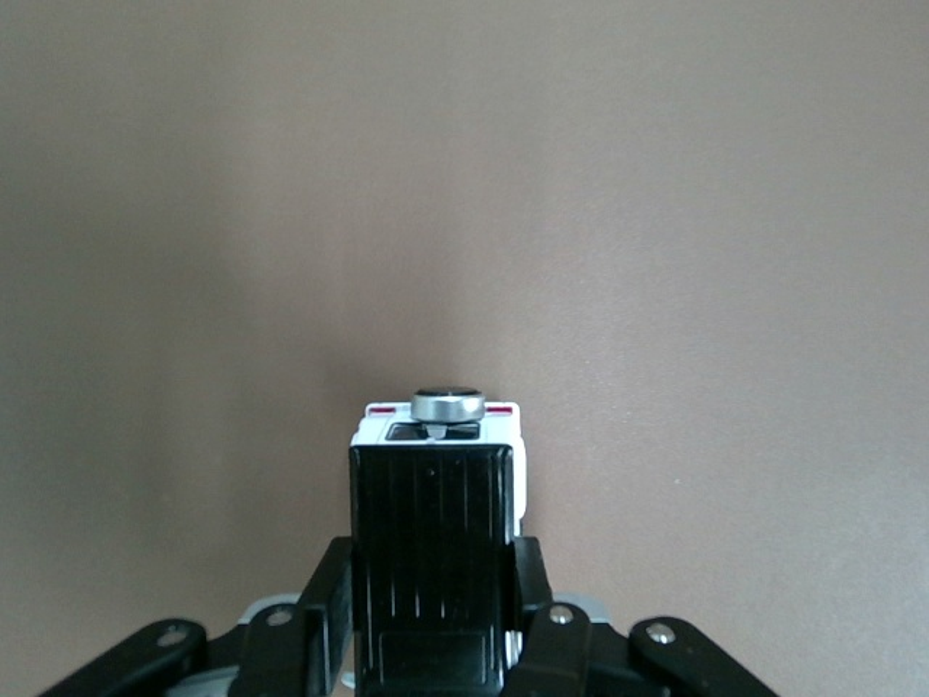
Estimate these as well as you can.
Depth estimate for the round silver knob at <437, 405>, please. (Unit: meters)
0.157 meters
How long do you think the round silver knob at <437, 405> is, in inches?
0.8 inches
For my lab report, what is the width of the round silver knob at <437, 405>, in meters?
0.011 meters
